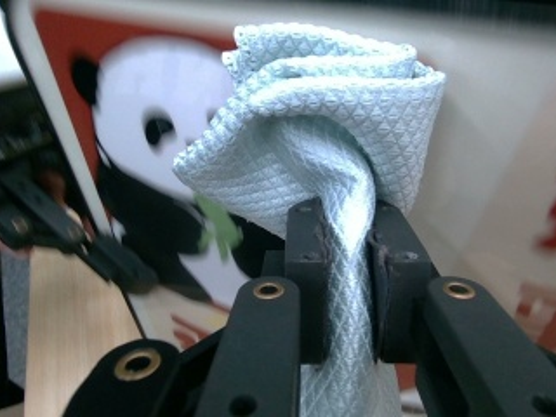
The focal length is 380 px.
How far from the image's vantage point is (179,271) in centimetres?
19.8

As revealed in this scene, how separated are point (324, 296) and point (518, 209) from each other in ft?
0.222

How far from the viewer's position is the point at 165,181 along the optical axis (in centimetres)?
16.3

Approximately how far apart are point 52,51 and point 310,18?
11.2 centimetres

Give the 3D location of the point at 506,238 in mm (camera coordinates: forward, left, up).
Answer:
(108, -69, -9)

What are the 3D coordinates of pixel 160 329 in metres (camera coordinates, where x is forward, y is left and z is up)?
(0.246, 0.074, -0.077)

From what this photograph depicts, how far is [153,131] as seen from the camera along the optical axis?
151 millimetres

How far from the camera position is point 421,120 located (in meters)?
0.076

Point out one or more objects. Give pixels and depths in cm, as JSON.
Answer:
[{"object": "pale blue cloth", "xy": [325, 131], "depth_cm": 8.4}]

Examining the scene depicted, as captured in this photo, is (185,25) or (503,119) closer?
(503,119)

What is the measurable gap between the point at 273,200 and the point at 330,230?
0.063 feet

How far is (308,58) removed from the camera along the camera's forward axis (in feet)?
0.252

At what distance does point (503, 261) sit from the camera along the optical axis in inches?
4.44

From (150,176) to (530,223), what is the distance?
0.468 ft

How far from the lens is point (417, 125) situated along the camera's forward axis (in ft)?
0.252

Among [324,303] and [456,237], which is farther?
[456,237]

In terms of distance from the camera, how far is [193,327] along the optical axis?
227 millimetres
